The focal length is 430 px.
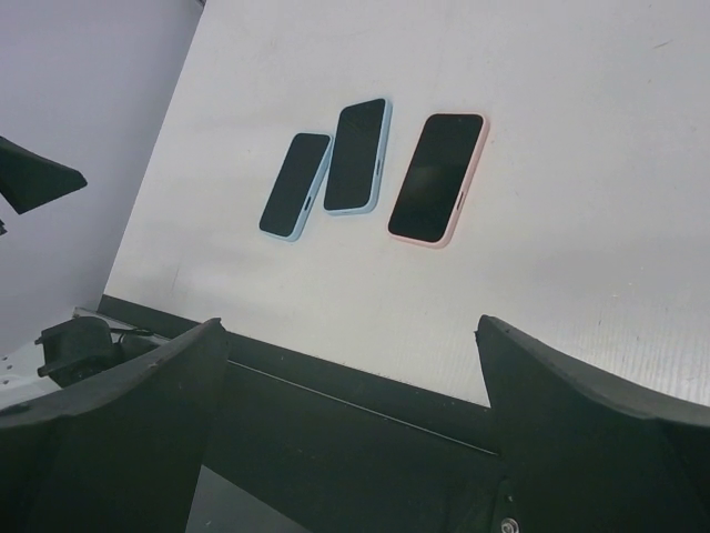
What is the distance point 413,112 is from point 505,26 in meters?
0.132

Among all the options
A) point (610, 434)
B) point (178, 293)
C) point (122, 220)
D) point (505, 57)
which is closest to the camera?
point (610, 434)

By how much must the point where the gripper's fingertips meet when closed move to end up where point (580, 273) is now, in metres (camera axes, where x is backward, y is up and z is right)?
(-0.214, 0.017, 0.191)

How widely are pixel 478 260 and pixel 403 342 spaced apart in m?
0.110

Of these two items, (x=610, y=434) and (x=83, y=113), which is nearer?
(x=610, y=434)

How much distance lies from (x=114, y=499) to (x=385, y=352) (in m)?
0.376

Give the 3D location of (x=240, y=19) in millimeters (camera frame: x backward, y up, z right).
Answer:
(-796, 469, -216)

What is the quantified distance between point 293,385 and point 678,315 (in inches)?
14.61

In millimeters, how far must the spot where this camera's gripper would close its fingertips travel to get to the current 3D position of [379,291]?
320

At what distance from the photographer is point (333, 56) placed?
24.31 inches

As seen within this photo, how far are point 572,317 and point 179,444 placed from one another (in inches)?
13.24

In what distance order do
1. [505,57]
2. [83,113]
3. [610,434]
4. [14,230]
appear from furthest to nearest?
[83,113] > [14,230] > [505,57] > [610,434]

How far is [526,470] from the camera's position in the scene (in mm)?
106

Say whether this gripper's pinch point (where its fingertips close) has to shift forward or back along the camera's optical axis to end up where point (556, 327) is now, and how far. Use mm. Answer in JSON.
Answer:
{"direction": "forward", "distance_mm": 213}

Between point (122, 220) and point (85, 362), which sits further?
point (122, 220)

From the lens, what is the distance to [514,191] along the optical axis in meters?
0.414

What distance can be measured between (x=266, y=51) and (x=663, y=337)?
2.259 feet

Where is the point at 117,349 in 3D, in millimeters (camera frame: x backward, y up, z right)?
(-565, -101, -315)

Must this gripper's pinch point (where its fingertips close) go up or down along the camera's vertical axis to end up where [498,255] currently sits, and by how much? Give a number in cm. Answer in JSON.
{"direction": "up", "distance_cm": 3.3}

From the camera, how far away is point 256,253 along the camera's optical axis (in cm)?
59.3

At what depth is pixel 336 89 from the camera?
593mm

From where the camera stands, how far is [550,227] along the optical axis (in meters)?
0.386

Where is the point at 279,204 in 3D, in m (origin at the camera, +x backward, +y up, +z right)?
(-0.576, 0.090, -0.103)

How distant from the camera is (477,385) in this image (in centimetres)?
38.5

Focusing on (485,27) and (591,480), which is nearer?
(591,480)

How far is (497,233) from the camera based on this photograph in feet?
1.353

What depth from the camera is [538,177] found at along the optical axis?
0.405m
